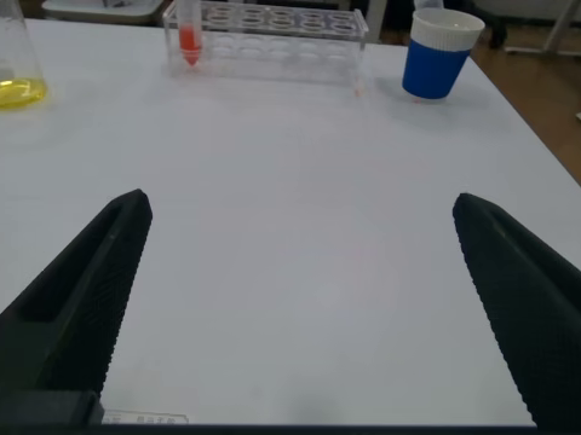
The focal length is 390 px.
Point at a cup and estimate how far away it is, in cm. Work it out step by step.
Pixel: (447, 29)
Opposite edges: (409, 49), (465, 58)
Size in the image = sqrt((465 - 409)^2 + (58 - 49)^2) = 57 px
Real size: about 6.3 cm
Depth = focal length * real size / size in the image = 390 * 6.3 / 57 = 43.1 cm
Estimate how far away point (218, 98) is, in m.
0.47
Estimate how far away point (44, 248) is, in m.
0.29
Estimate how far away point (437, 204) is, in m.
0.35
